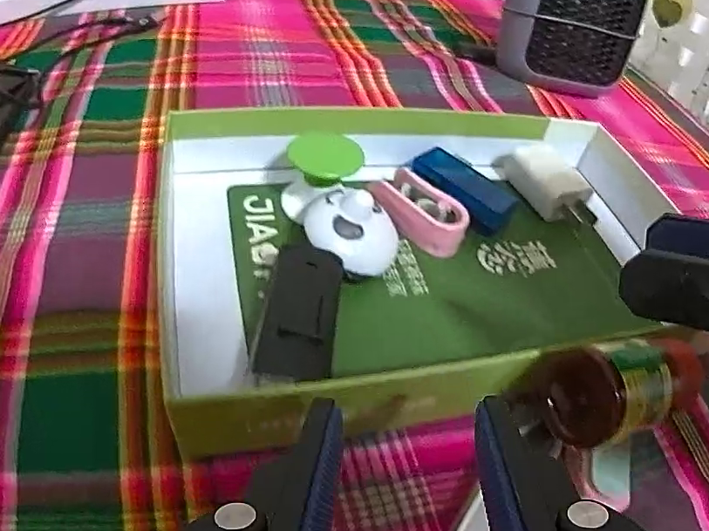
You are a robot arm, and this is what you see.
Compared with the brown bottle seen at [615, 389], does the white charger plug need the focus ring turned more toward minimum focus?
(A) no
(B) yes
-> (A) no
With the origin at the white round toy and x increasing to the right in the image, is the grey heater's x coordinate positive or negative?
(A) negative
(B) positive
-> (B) positive
If y increases upward from the bottom of the image, is the y of the pink clip minus the y of the brown bottle seen at [615, 389] negative or positive?
(A) positive
(B) negative
-> (A) positive
If this shot were displayed mirrored, like a selfie preview, is the brown bottle seen at [615, 389] on the right or left of the black block seen at [301, 323]?
(A) left
(B) right
-> (A) left
Trimming the image from the top edge downward, which of the brown bottle seen at [615, 389] or the white charger plug stays visible longer?
(A) the brown bottle
(B) the white charger plug
-> (A) the brown bottle
Zoomed in at the bottom of this image and scrolling up, which of the pink clip or the black block seen at [301, 323] comes into view first?
(A) the black block
(B) the pink clip
-> (A) the black block
